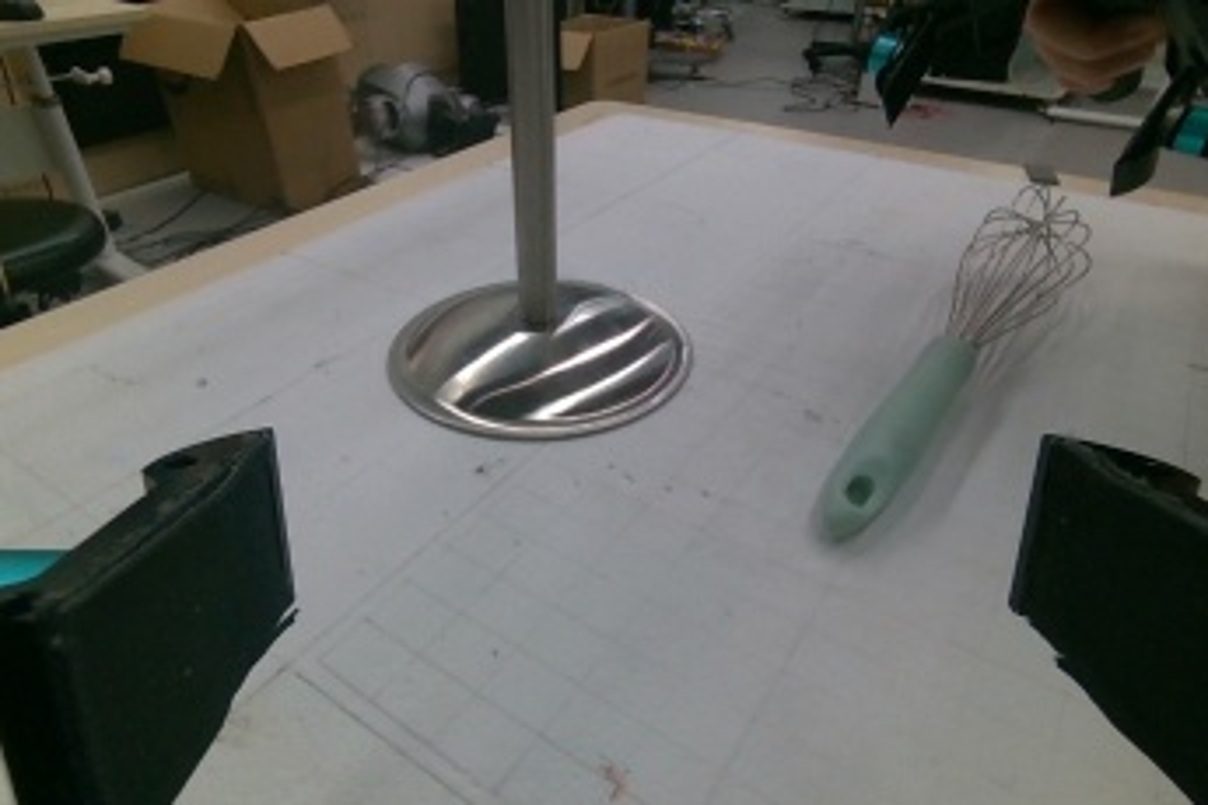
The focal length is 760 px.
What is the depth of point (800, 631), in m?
0.237
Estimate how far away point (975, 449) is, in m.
0.312
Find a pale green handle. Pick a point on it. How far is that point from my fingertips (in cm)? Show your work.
Where the fingertips would meet: at (643, 462), depth ≈ 11.2 cm
Pale green handle: at (870, 470), depth ≈ 27.1 cm
Ahead = object depth - fingertip depth = 27.1 - 11.2 = 15.9 cm
Right of the fingertips ≈ 9.6 cm
Down from the fingertips ≈ 1.2 cm
Total distance = √(ahead² + right² + down²) = √(15.9² + 9.6² + 1.2²) = 18.6 cm
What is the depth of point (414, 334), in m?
0.385
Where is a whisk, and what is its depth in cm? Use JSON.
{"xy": [1024, 260], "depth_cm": 46.2}
